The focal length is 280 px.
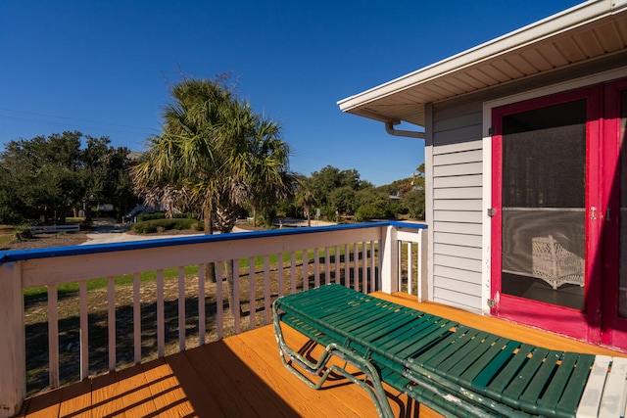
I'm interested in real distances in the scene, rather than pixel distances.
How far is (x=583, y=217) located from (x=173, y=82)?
7.08m

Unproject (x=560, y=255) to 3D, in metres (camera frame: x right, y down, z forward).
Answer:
(1.94, 0.37, 2.19)

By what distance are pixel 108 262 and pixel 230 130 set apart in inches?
142

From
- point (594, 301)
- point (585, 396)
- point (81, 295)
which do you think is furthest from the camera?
point (594, 301)

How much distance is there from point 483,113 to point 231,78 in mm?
5244

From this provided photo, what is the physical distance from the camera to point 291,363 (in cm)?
197

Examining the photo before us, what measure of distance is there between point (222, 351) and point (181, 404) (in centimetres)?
57

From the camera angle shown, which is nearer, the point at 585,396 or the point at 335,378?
the point at 585,396

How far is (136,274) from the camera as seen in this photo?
74.3 inches

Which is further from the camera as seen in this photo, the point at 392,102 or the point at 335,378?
the point at 392,102

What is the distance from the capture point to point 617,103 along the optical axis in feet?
6.32

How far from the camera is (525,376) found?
1.08 metres

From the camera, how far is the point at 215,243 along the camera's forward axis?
2209mm

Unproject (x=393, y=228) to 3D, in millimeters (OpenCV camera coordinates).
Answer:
(950, 233, 3328)

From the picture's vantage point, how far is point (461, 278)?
2.85m

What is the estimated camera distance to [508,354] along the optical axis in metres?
1.24

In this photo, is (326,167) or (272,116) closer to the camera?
(272,116)

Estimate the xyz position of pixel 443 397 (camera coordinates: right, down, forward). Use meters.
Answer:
(0.51, 0.74, 1.09)

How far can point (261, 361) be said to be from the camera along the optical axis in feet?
6.52

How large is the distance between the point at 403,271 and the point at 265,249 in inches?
262

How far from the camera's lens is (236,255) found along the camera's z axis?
232 centimetres

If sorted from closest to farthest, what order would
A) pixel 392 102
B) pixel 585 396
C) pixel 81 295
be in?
pixel 585 396
pixel 81 295
pixel 392 102

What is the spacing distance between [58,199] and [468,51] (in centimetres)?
2910
